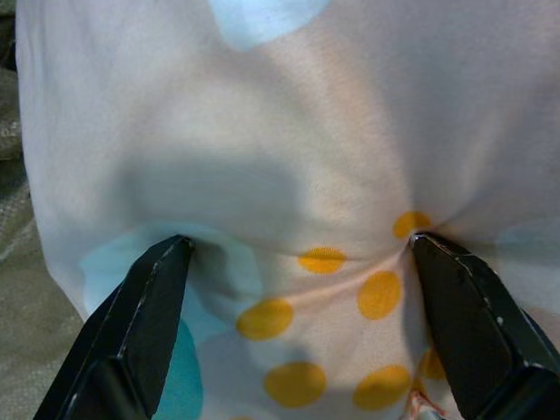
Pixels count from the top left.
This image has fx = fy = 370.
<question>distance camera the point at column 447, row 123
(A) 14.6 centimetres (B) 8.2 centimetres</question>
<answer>(B)</answer>
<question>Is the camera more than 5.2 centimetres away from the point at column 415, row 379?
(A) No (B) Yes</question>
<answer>(B)</answer>
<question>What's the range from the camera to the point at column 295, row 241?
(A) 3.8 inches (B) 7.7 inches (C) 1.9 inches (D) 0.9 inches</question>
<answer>(A)</answer>
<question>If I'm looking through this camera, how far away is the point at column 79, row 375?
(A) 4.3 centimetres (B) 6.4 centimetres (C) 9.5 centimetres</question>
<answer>(B)</answer>
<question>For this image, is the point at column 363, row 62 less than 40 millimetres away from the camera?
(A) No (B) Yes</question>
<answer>(A)</answer>
